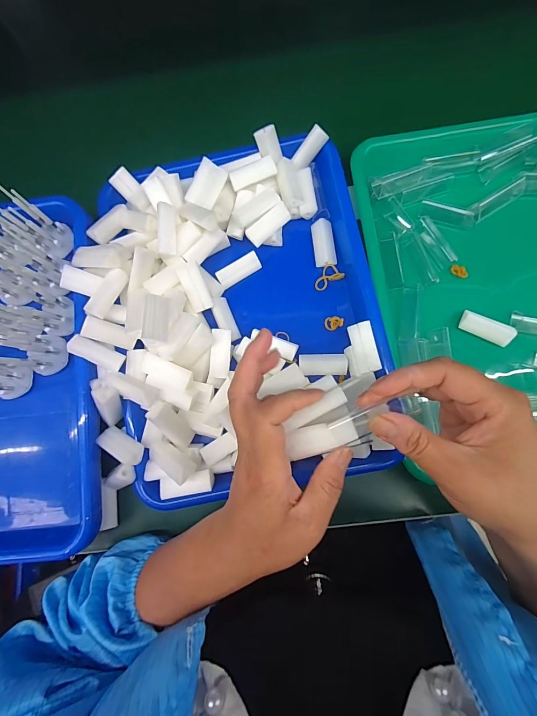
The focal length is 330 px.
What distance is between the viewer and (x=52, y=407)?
320mm

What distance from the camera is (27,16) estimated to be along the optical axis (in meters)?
0.889

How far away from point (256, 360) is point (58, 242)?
0.258 m

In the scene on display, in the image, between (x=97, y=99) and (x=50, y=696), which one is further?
(x=97, y=99)

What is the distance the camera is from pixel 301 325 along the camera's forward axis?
33.3cm

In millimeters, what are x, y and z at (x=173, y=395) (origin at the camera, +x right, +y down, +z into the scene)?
(-84, 33, 290)

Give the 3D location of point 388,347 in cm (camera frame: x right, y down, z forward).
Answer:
(10.8, -0.9, 29.4)

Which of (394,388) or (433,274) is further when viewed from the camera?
(433,274)

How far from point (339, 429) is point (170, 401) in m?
0.159

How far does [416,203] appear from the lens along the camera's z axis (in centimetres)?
33.5

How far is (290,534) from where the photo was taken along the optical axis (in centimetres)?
19.1

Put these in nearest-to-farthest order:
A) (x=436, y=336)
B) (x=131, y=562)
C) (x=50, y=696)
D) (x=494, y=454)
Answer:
1. (x=494, y=454)
2. (x=50, y=696)
3. (x=131, y=562)
4. (x=436, y=336)

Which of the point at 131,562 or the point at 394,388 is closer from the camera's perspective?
the point at 394,388

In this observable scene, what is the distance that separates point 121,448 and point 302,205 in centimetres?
28.6

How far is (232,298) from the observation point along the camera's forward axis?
13.20 inches

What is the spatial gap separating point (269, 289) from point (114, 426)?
0.662 ft

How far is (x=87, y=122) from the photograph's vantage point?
1.201 meters

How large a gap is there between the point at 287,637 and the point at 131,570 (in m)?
0.137

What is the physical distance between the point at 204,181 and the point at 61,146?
1226mm

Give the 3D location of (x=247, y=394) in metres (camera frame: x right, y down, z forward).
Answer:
(-0.013, 0.023, 0.203)

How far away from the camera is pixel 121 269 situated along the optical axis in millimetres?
289

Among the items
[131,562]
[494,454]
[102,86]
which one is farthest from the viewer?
[102,86]

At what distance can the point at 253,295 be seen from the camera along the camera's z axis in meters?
0.339
